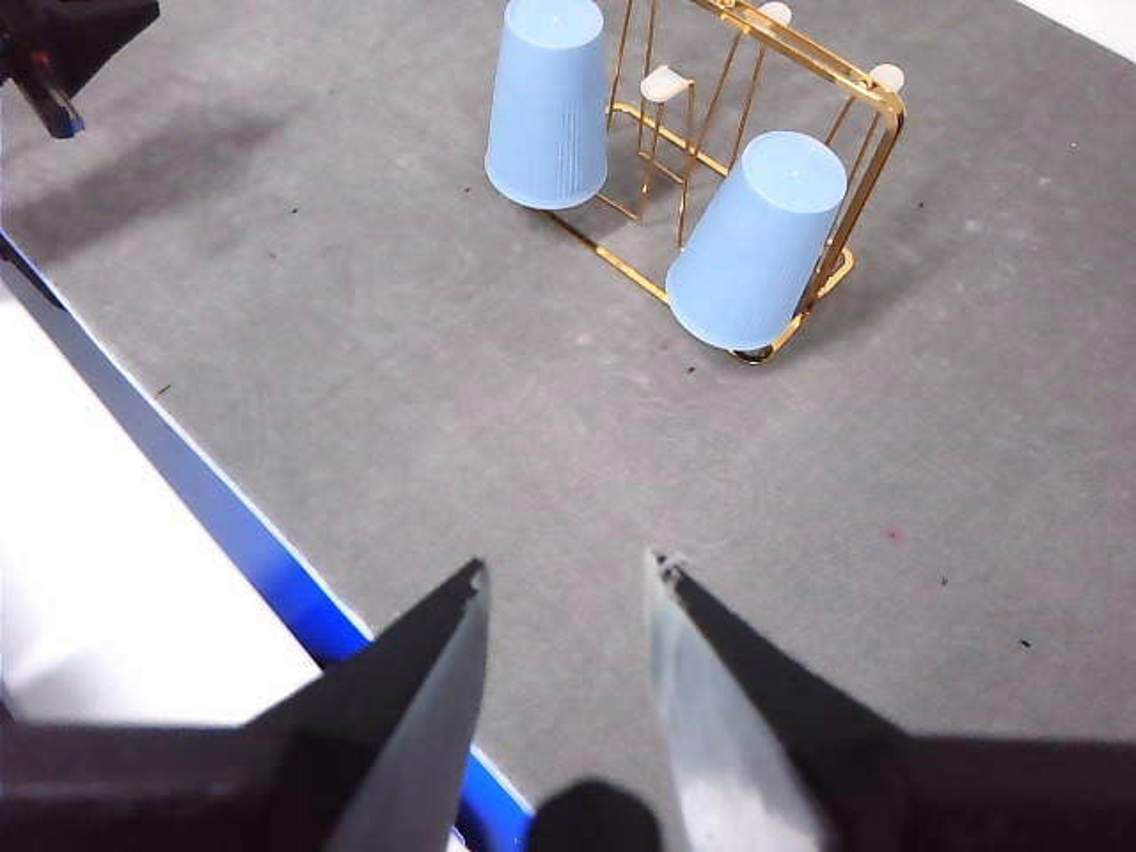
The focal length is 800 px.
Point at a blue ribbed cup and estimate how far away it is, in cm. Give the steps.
Position in the image: (545, 158)
Endpoints: (492, 104), (604, 104)
Apparent span = 604 - 492 = 112 px
Actual span ~ 6.8 cm
Distance = focal length * actual span / apparent span = 800 * 6.8 / 112 = 48.6 cm
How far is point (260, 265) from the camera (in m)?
0.533
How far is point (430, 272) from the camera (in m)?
0.541
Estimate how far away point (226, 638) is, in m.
0.423
